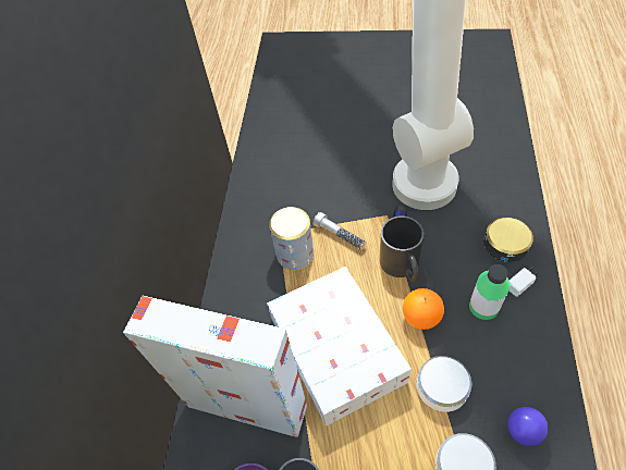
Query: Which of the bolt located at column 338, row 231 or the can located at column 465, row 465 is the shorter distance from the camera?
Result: the can
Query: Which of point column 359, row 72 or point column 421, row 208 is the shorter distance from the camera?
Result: point column 421, row 208
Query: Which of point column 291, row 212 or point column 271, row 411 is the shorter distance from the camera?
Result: point column 271, row 411
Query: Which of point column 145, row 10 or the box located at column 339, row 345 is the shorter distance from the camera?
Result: the box located at column 339, row 345
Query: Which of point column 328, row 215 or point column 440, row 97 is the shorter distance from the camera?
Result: point column 440, row 97
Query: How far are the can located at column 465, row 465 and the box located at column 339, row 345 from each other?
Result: 25.8 centimetres
